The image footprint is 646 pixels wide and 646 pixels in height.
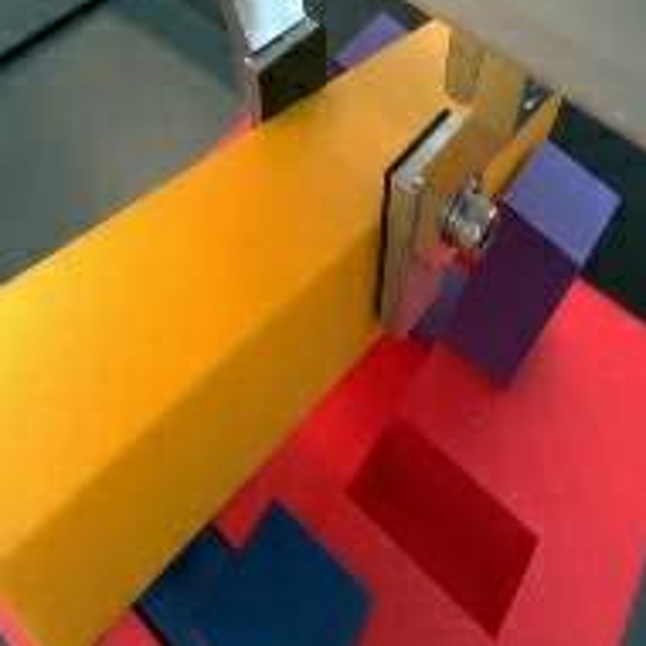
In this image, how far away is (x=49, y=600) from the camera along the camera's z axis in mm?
80

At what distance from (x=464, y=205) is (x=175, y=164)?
0.279 metres

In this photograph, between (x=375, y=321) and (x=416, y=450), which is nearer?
(x=375, y=321)

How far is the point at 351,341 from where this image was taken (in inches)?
5.16

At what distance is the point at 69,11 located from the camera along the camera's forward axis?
41.6 centimetres

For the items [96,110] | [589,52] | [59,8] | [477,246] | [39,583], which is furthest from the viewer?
[59,8]

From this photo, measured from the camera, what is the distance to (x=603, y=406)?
212 millimetres

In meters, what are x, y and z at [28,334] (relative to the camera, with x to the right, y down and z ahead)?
(-0.050, 0.002, 0.088)

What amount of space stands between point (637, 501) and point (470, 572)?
68mm

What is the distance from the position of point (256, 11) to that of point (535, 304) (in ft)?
0.389

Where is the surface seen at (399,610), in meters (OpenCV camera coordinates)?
(0.025, 0.071, 0.170)

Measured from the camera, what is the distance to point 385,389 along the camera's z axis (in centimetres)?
22.4

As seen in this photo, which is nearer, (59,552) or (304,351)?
(59,552)

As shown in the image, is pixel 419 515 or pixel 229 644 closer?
pixel 229 644

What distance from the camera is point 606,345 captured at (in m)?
0.227

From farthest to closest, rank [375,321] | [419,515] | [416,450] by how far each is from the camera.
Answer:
[419,515] → [416,450] → [375,321]

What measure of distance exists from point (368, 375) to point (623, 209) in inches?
6.49

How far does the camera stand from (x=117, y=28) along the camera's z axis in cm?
41.8

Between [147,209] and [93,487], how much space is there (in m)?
0.048

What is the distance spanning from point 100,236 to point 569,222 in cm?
14.5

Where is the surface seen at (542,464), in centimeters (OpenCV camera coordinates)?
(8.3, 4.0, 19.9)

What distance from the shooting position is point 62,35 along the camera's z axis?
410 millimetres

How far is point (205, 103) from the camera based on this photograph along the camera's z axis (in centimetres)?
38.1
